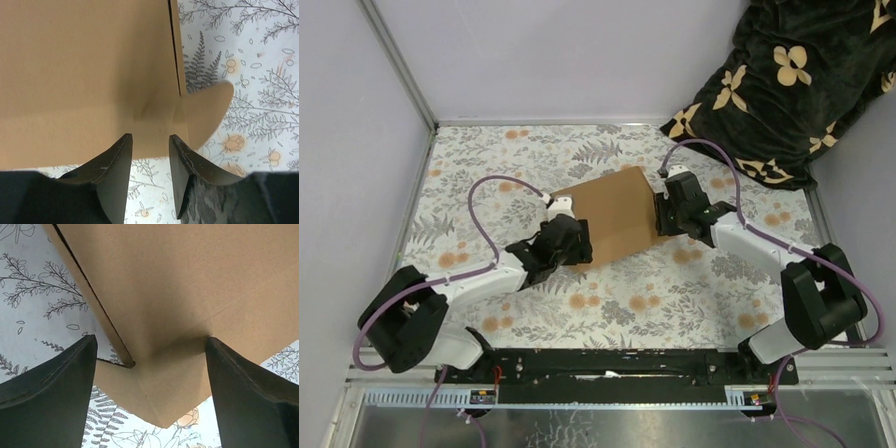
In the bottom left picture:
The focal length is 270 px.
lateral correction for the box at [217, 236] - right
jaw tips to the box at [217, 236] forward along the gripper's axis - 3.6 cm
